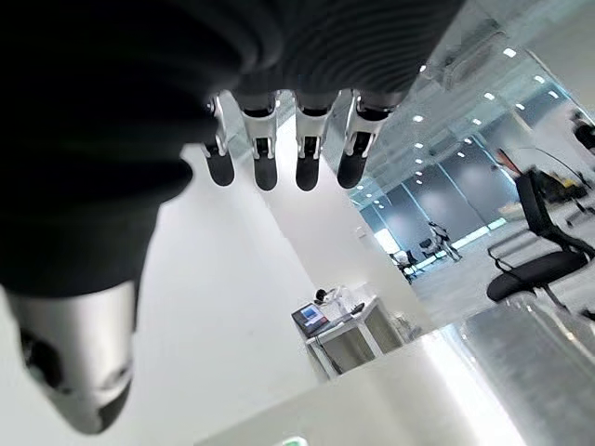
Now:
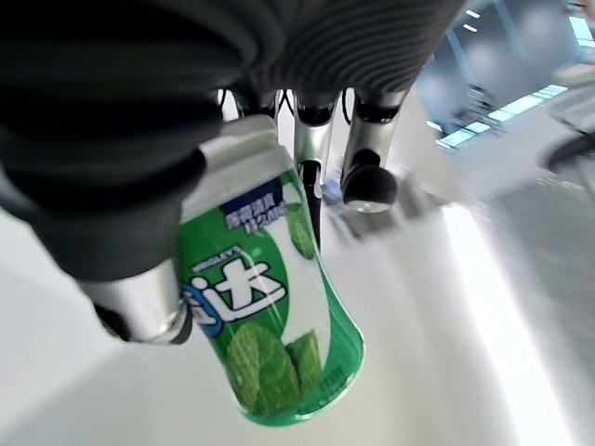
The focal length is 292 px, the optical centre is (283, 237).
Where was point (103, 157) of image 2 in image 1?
on the gripper
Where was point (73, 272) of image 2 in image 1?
on the gripper
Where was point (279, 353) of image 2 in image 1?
out of view
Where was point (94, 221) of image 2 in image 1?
on the gripper
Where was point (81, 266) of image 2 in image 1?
on the gripper
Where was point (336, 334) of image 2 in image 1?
out of view
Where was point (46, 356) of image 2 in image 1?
out of view
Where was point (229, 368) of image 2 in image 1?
out of view
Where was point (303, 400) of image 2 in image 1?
out of view
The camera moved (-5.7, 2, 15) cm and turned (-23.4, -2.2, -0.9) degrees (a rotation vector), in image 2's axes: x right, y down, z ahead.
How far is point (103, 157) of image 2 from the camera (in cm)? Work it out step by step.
In image 1: it moves with the camera, so can't triangulate
Depth ≈ 4.6 cm
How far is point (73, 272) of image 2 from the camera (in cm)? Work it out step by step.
In image 1: it moves with the camera, so can't triangulate
Depth ≈ 6.1 cm
